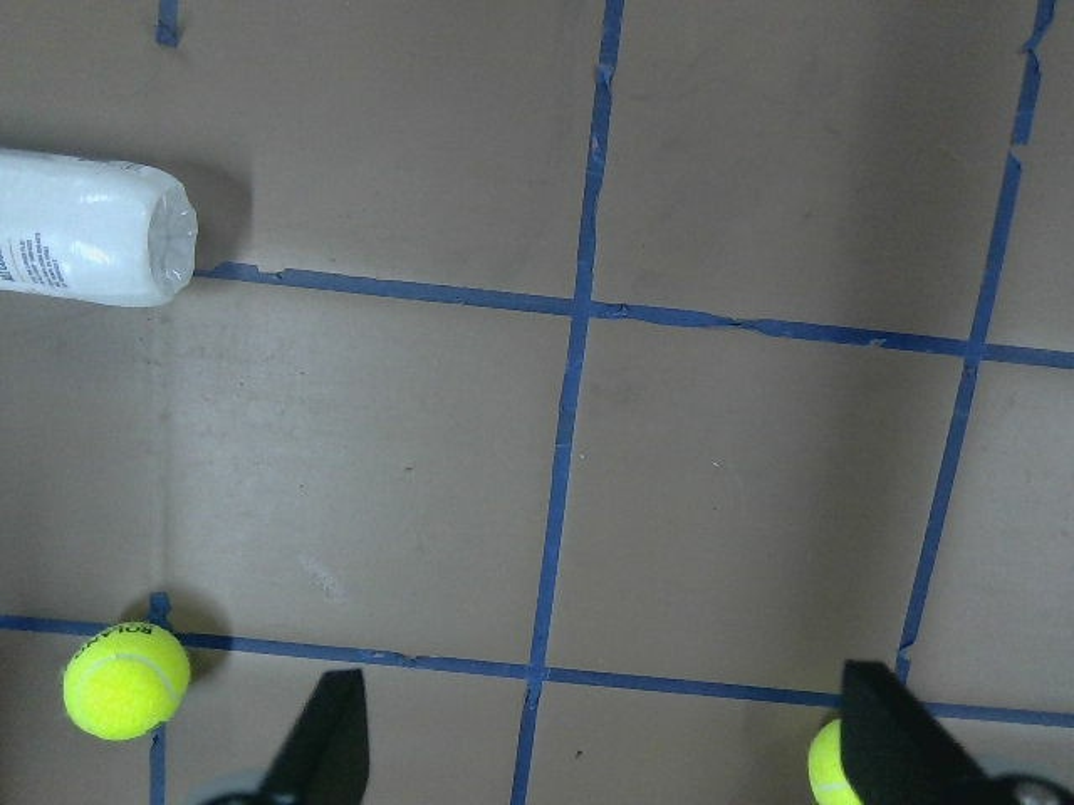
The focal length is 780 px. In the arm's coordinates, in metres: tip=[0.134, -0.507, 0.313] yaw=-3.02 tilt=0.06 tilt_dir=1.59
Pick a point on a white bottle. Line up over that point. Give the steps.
White bottle: at (84, 225)
Spot straight below the gripper: (564, 421)
Error right in the picture: about -0.236 m
Error up in the picture: about 0.114 m
Picture right, in the arm's axes = (cos(yaw), sin(yaw)) = (cos(-3.02), sin(-3.02)) = (-0.993, -0.121)
Picture up, in the arm's axes = (-sin(yaw), cos(yaw)) = (0.121, -0.993)
Move = error right * picture right + error up * picture up = -0.236 * (-0.993, -0.121) + 0.114 * (0.121, -0.993) = (0.248, -0.085) m
Goal = tip + move = (0.134, -0.507) + (0.248, -0.085) = (0.382, -0.592) m
Distance to move = sqrt(0.248^2 + (-0.085)^2) = 0.262 m
Lined up before the move (within 0.02 m)? 0.262 >= 0.02, so no
